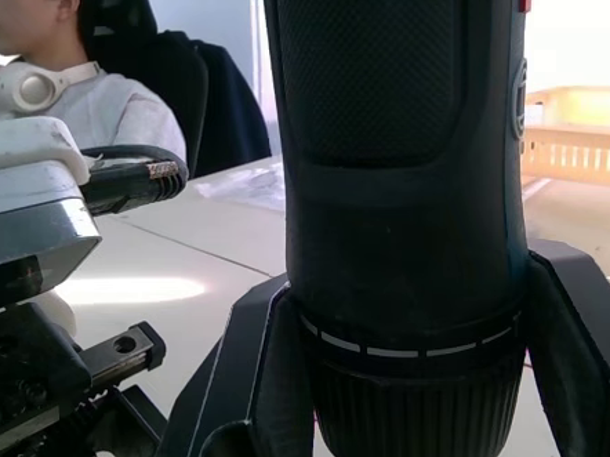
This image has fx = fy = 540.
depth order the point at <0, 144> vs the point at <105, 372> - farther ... The point at <105, 372>.
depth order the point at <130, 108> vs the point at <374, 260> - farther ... The point at <130, 108>.
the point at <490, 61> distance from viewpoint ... 0.063 m.
